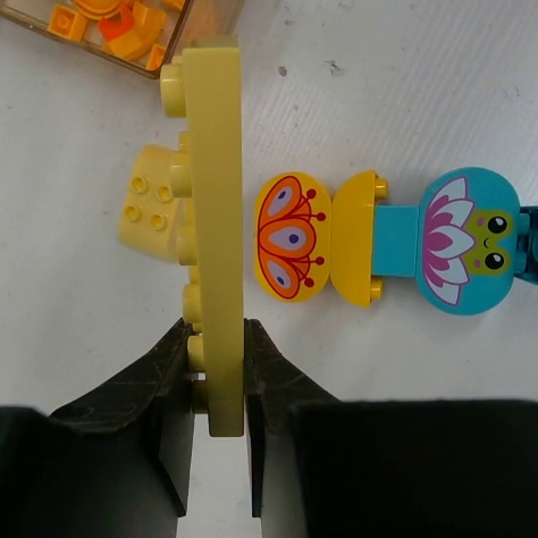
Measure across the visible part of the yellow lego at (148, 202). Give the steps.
True size ~ 6.1 cm
Opposite edges: (146, 253), (151, 146)
Size in the image = sqrt((151 - 146)**2 + (253 - 146)**2) = 107 px
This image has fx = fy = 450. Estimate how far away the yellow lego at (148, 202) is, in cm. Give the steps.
Depth = focal length * true size / size in the image = 450 * 6.1 / 107 = 25.7 cm
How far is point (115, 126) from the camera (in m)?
0.264
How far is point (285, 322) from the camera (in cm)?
25.5
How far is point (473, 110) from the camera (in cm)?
21.8
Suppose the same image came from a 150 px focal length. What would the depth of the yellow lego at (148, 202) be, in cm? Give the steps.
Depth = focal length * true size / size in the image = 150 * 6.1 / 107 = 8.6 cm
